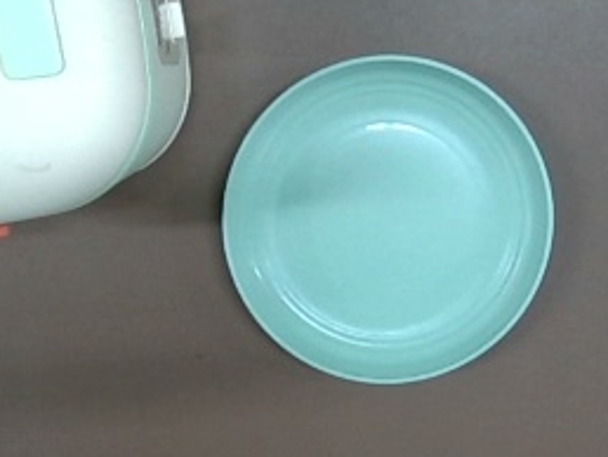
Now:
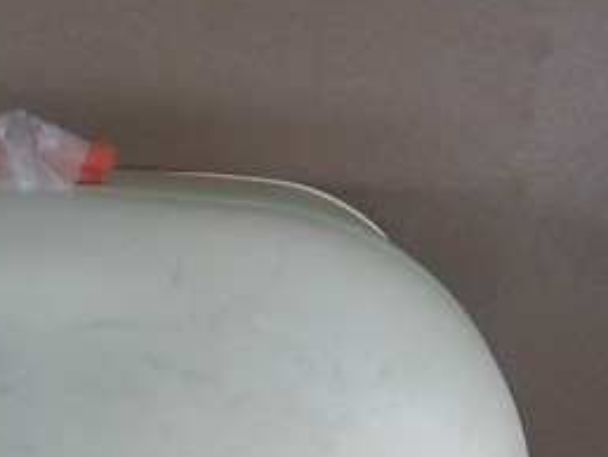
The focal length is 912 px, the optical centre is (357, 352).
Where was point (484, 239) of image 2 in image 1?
out of view
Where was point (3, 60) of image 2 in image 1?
out of view
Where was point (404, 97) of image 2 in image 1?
out of view
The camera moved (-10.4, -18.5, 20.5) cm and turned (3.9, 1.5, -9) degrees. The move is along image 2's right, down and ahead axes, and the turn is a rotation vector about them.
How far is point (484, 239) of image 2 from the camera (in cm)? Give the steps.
In image 1: out of view, so can't triangulate
Depth by eye ≈ 32.3 cm
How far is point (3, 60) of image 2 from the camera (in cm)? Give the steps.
In image 1: out of view, so can't triangulate
Depth by eye ≈ 31.4 cm
